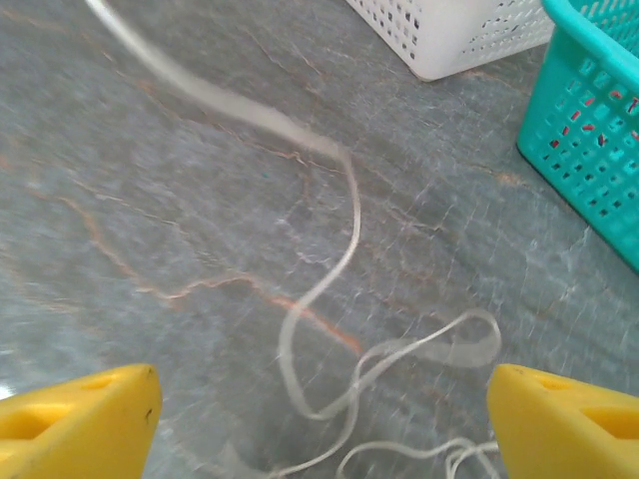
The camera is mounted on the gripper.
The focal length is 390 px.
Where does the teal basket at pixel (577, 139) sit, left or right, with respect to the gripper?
right
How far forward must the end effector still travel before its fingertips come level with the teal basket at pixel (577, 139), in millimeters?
164 mm
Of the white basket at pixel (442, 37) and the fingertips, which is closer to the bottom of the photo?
the fingertips
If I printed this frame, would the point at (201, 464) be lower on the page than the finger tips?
yes
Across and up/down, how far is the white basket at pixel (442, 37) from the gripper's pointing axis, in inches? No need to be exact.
right: 3 in, then up: 3 in
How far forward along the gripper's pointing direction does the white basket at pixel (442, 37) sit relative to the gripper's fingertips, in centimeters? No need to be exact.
23 cm
